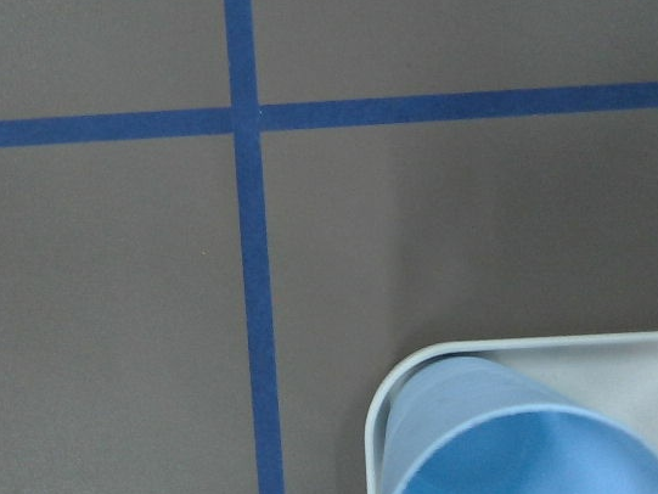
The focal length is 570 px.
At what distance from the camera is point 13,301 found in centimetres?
21.6

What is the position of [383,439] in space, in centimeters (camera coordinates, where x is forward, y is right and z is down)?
(21.5, 2.1, 7.3)

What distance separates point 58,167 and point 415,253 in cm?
13.7

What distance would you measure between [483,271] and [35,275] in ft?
0.554

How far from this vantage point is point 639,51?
8.21 inches

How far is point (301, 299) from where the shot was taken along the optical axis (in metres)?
0.216

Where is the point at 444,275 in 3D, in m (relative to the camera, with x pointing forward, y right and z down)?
(0.215, 0.044, 0.011)

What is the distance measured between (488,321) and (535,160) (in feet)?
0.210

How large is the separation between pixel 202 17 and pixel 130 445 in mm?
164

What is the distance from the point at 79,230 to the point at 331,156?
9.8cm

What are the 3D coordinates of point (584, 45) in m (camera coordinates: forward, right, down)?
(0.208, 0.096, -0.076)

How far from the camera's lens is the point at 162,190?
213 mm

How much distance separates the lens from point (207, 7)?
0.684ft

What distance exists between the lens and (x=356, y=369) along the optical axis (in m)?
0.217

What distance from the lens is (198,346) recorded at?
217 millimetres

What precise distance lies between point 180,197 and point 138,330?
2.08 inches

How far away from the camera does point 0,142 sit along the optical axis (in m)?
0.212

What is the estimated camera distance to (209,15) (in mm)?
209
